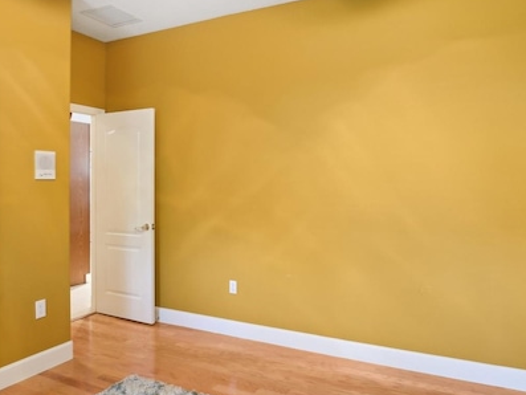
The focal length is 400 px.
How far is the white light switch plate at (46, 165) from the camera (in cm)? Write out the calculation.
Opposite edges: (45, 150), (45, 180)
Actual span ~ 21.8 cm
Apparent span = 180 - 150 = 30 px
Distance from the camera = focal length * actual span / apparent span = 400 * 21.8 / 30 = 290.7 cm
